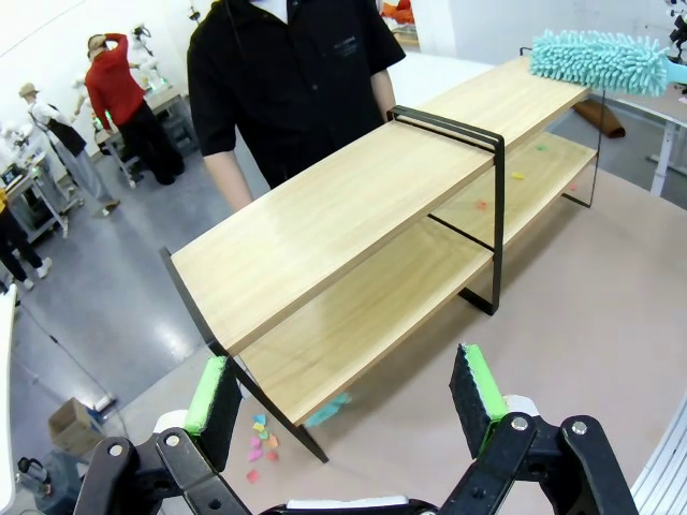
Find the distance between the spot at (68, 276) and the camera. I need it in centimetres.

around 280.3 centimetres

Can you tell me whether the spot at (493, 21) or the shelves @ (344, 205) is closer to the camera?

the shelves @ (344, 205)

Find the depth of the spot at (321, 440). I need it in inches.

around 23.7 inches

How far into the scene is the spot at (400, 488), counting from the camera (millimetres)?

around 514 millimetres

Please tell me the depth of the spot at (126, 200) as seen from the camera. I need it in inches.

around 136.9 inches

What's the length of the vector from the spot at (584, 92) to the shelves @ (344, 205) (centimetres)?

around 50.7 centimetres

